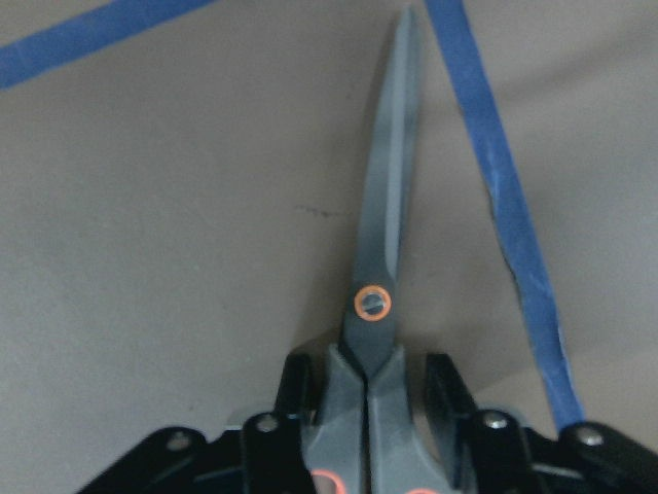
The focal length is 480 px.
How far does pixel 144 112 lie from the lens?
5.40 inches

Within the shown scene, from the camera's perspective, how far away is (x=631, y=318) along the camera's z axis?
0.155 metres

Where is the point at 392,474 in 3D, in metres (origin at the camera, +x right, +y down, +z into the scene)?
(0.015, 0.064, 0.135)

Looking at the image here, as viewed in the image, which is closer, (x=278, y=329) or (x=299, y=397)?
(x=299, y=397)

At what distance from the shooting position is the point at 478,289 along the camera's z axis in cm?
15.1

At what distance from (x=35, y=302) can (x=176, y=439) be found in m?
0.080

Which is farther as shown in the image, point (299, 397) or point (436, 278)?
point (436, 278)

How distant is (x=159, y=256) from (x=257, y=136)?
0.155 ft

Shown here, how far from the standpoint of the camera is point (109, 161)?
0.140 meters

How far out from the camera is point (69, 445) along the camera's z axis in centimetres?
15.8

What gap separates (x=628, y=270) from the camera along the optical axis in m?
0.151

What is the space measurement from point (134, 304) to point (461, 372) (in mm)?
106

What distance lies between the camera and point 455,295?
152 millimetres

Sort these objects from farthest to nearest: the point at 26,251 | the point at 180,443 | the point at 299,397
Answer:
the point at 26,251 > the point at 299,397 > the point at 180,443

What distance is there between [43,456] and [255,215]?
109 millimetres

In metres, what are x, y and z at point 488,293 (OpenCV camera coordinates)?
(0.048, 0.015, 0.152)

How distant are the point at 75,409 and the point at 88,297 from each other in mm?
39

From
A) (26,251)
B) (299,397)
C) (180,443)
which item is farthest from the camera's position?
(26,251)

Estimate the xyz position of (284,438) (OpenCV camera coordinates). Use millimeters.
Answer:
(-11, 40, 100)

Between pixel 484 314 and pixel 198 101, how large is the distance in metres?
0.108

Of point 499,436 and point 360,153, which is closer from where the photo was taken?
point 499,436

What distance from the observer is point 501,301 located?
0.152m

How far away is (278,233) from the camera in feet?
0.478
